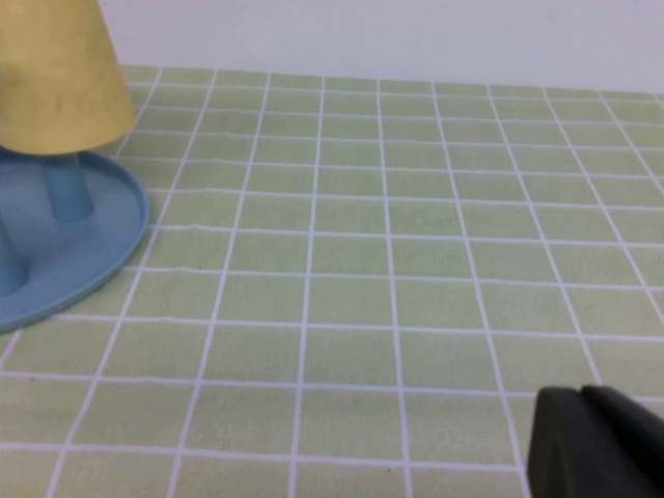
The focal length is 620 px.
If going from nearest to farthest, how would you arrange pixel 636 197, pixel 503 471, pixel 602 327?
pixel 503 471 < pixel 602 327 < pixel 636 197

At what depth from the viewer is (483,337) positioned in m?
0.354

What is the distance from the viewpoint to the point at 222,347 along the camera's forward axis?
1.116 feet

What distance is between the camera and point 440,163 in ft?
1.614

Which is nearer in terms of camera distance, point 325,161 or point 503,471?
point 503,471

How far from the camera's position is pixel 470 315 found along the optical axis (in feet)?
1.205

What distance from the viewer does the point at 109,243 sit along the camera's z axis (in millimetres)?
396

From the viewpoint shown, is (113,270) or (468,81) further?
(468,81)

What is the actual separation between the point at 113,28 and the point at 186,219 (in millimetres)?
259

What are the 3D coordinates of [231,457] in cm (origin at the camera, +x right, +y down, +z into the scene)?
(-4.3, 9.2, 29.0)

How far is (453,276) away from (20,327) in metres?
0.252

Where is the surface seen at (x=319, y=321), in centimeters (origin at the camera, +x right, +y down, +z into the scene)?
(-0.3, 3.6, 35.8)

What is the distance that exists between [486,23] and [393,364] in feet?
1.177

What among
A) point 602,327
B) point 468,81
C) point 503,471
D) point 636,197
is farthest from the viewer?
point 468,81

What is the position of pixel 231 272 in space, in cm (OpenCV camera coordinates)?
(-5.7, 0.9, 38.7)

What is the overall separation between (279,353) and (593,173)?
0.298 meters

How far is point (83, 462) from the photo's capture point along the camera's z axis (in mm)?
285

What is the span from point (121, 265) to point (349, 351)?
14.9 cm

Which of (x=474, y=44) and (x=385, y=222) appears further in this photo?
(x=474, y=44)

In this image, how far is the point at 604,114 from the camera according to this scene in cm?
55.5

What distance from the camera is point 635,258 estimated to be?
0.413 m

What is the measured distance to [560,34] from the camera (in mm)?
558

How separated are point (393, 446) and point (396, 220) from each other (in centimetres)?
18.0
